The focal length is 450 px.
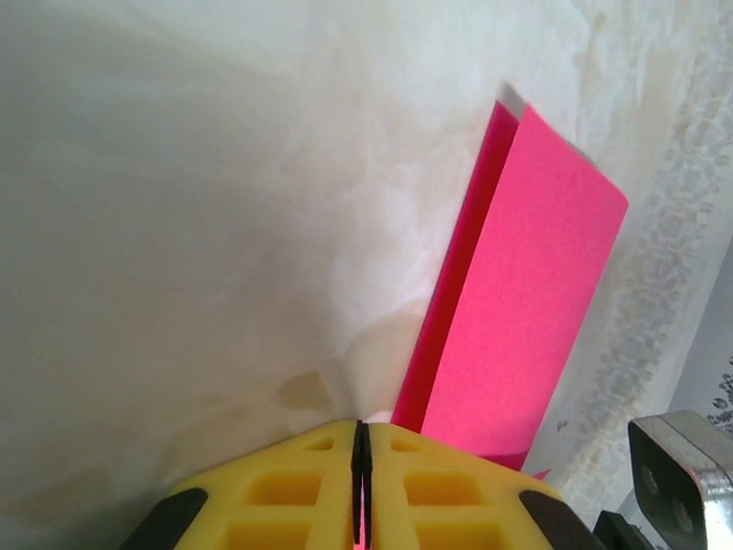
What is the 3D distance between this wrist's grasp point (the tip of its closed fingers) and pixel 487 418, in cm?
6.1

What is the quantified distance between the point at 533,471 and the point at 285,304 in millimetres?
179

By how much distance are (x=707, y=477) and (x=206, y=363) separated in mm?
153

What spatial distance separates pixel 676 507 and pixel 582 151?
4.78 inches

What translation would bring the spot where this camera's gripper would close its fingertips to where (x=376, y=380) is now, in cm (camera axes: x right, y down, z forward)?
(0.3, -1.3, 0.1)

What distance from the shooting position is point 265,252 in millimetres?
66

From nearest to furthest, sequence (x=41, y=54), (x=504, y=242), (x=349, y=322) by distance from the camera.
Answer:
(x=41, y=54) < (x=349, y=322) < (x=504, y=242)

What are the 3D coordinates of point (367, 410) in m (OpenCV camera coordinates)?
(0.002, 0.028, 0.096)

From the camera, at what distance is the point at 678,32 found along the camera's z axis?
0.550 feet

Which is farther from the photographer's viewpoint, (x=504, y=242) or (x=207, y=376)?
(x=504, y=242)

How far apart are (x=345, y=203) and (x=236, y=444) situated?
0.04 metres

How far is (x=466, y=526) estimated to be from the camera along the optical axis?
2.32 inches

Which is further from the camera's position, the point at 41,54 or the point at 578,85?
the point at 578,85

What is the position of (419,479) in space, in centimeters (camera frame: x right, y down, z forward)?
(1.0, 3.2, 7.2)

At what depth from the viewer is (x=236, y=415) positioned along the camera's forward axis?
7.1 centimetres

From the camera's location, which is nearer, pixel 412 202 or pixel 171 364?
pixel 171 364

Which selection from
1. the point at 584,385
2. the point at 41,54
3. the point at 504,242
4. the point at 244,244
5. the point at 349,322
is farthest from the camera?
the point at 584,385

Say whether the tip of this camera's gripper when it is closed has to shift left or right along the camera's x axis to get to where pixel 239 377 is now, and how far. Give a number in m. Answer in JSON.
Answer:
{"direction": "left", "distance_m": 0.019}

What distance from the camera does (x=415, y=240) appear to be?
0.09 m

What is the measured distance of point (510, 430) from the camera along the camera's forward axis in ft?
0.51

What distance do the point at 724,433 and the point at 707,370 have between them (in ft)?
1.70

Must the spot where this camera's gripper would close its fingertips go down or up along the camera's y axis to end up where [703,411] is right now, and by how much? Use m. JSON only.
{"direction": "down", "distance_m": 0.135}

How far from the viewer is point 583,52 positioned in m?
0.12

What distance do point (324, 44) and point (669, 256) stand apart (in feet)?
0.96

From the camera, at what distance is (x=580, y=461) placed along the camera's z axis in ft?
0.88

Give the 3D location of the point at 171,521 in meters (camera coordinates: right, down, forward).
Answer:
(-0.024, 0.031, 0.057)

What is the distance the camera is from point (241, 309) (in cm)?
6.6
